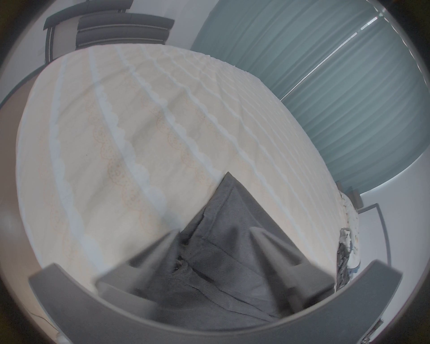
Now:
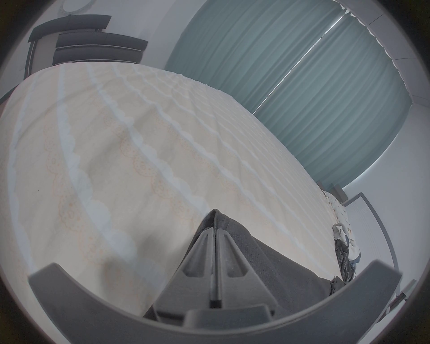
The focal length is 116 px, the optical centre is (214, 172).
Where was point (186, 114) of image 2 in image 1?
[213, 98]
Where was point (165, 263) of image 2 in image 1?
[185, 215]
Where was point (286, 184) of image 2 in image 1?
[300, 175]
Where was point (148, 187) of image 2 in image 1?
[178, 157]
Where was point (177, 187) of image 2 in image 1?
[201, 160]
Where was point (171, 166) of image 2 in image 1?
[197, 143]
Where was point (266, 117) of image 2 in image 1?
[294, 105]
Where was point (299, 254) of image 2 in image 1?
[297, 241]
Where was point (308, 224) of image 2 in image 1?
[314, 218]
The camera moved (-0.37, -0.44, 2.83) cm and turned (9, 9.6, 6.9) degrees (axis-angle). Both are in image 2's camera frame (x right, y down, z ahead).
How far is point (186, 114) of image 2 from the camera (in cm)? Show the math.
Same point in image 1: (213, 98)
Lens distortion: too large to triangulate
Depth ≈ 23.1 cm
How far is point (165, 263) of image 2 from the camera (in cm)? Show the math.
Same point in image 1: (185, 215)
Lens distortion: too large to triangulate
Depth ≈ 7.0 cm
